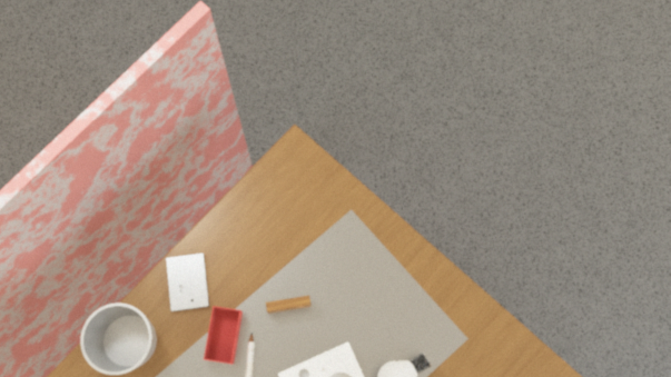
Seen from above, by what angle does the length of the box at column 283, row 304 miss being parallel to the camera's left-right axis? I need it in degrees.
10
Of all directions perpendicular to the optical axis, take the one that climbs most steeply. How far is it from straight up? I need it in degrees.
75
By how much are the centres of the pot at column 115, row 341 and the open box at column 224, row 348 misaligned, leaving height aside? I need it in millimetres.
149
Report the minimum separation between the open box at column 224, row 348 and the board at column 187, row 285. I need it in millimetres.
10
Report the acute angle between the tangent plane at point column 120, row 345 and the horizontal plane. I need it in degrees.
0
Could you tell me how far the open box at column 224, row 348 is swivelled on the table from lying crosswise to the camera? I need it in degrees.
82
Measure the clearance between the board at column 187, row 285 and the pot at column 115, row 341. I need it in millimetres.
35
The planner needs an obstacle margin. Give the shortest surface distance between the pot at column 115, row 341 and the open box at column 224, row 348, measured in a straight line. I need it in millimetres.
77
